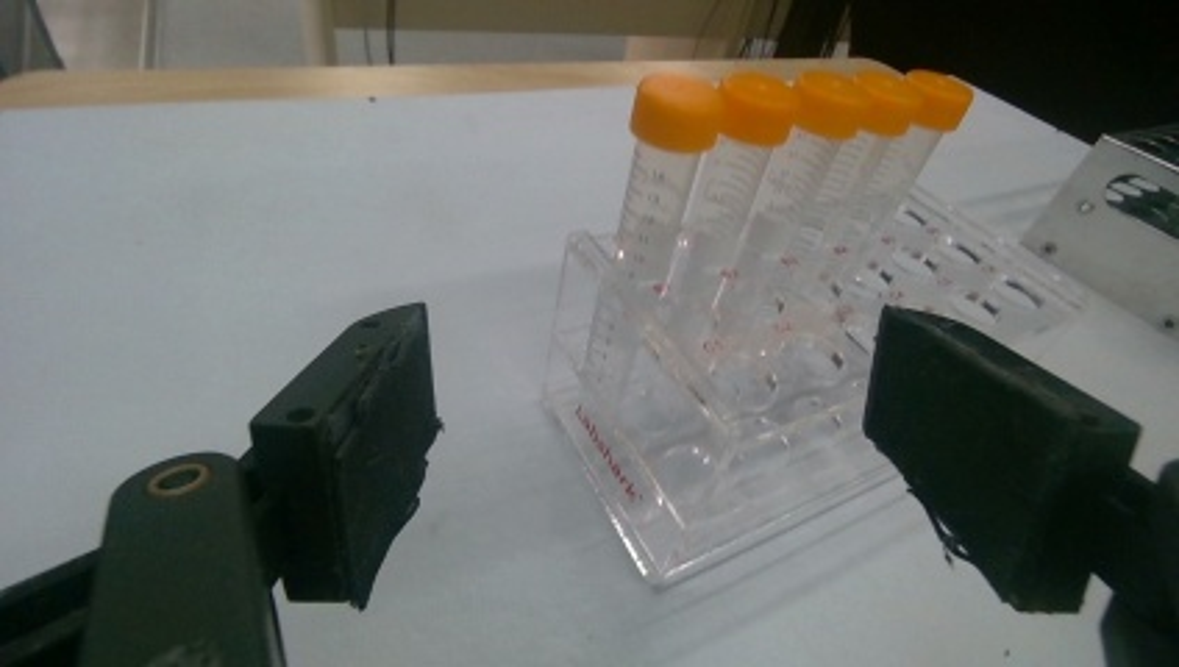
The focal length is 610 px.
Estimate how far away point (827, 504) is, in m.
0.210
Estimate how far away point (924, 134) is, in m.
0.184
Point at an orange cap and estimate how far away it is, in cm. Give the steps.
Position in the image: (677, 112)
Edges: (634, 101), (718, 122)
Span in the image = √((718 − 634)² + (122 − 101)²) = 87 px
Physical span ≈ 2.0 cm
Distance = focal length × physical span / span in the image = 610 × 2.0 / 87 = 14.0 cm
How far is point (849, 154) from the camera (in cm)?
17.8
